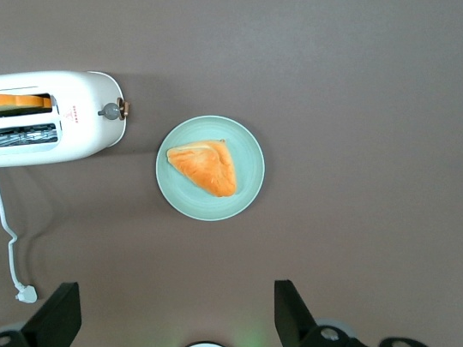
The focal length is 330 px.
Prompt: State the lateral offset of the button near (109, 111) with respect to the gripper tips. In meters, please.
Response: 0.123 meters to the left.

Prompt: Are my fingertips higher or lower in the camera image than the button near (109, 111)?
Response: Lower.

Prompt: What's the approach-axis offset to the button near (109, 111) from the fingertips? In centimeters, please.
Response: 32.9 centimeters.

